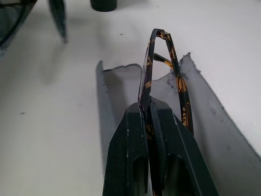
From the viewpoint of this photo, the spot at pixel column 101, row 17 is 32 centimetres away.
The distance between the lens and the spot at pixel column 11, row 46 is 24 centimetres.
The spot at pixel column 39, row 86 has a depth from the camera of 19 centimetres.
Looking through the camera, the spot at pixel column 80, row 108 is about 17 centimetres away.
